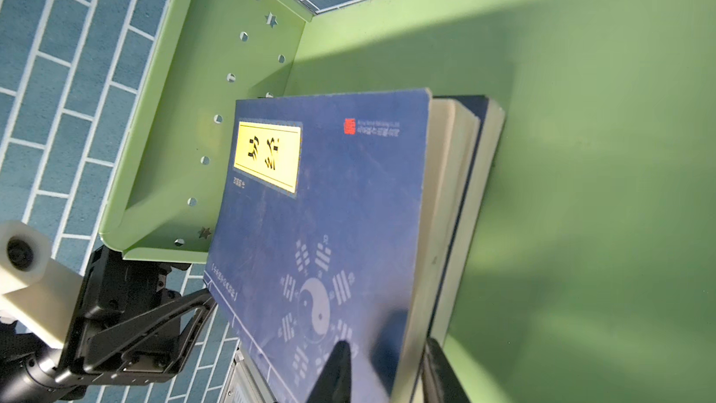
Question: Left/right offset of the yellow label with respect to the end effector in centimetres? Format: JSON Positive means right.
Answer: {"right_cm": -6.3}

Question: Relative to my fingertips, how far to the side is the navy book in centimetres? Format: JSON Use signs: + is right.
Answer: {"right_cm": -3.0}

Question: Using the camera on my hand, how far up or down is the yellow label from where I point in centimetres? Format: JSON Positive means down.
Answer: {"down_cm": -3.1}

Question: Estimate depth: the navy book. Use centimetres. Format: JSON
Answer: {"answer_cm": 13.0}

